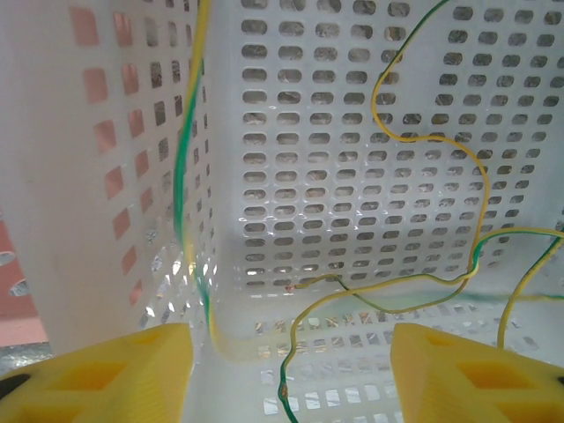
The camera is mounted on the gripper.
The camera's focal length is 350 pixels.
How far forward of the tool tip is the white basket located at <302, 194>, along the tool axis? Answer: approx. 9.9 cm
